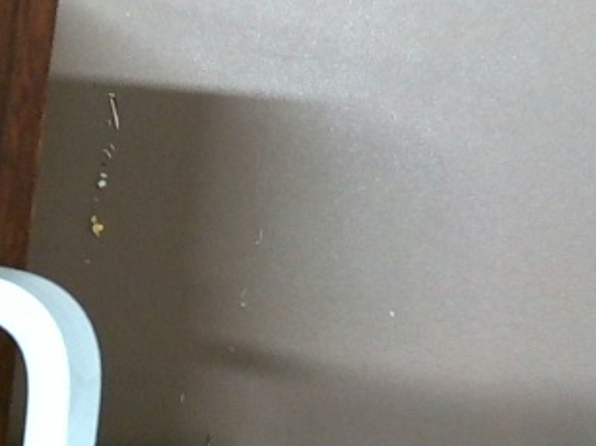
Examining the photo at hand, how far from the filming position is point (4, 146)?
17.2 centimetres

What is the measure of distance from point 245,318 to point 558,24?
15.1 centimetres

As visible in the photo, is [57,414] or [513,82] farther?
[513,82]

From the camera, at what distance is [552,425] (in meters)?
0.26

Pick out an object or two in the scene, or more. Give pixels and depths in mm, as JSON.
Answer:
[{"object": "white handle", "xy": [55, 445], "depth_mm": 125}]

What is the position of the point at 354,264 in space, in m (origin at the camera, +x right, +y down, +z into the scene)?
(0.020, 0.015, 0.271)

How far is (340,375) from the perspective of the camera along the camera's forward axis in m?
0.27

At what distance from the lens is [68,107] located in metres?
0.29

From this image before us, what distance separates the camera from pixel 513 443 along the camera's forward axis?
25.8 centimetres

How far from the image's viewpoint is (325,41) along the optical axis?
0.898ft

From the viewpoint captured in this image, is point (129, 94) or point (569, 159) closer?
point (569, 159)

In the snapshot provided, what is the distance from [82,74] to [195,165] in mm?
58

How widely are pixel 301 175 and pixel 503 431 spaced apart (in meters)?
0.12

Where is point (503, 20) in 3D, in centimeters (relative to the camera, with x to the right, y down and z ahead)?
(7.1, -7.0, 26.1)

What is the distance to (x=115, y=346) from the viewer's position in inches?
11.42

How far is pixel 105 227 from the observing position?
0.956 ft

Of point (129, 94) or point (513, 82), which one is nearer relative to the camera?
point (513, 82)

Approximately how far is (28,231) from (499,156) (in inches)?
6.22
